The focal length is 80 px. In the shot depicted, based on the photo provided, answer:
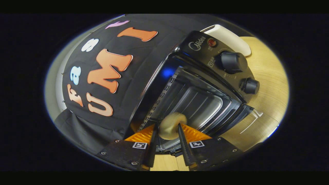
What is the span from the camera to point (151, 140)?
0.083m

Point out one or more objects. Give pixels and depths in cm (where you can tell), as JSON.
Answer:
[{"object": "black toaster oven", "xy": [205, 77]}, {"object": "red lamp", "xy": [212, 42], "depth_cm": 6.3}, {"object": "tray", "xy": [200, 102], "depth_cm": 18.9}, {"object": "wooden table", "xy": [270, 77]}]

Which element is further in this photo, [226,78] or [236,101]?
[236,101]

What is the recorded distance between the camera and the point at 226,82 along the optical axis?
8.2 cm

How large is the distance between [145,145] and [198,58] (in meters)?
0.111

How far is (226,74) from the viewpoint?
0.076m

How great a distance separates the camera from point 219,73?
0.248 feet

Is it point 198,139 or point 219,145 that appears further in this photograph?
point 198,139

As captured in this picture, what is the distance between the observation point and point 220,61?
70mm

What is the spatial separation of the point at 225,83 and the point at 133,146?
0.128m

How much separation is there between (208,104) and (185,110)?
9.2cm

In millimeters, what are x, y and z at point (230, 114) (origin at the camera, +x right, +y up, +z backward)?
(120, -40, -123)

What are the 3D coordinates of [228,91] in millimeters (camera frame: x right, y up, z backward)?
(86, 7, -95)

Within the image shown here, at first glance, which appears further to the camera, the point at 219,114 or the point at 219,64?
the point at 219,114

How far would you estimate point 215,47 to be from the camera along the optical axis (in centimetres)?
6.5

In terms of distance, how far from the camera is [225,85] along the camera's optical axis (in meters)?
0.087

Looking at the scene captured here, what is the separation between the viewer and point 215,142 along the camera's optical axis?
6.2 centimetres

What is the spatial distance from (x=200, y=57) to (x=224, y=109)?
12.0 centimetres
